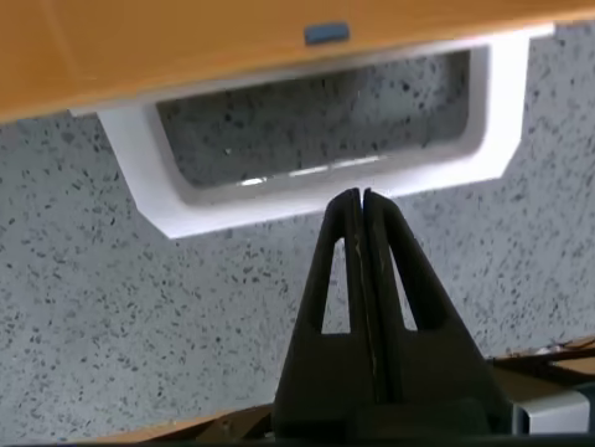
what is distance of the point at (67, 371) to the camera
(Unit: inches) Maybe 8.7 in.
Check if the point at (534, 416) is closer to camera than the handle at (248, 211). Nope.
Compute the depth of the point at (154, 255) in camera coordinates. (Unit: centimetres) Around 19.5 cm.
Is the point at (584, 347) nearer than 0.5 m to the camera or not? Yep.
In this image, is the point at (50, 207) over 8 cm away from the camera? Yep.
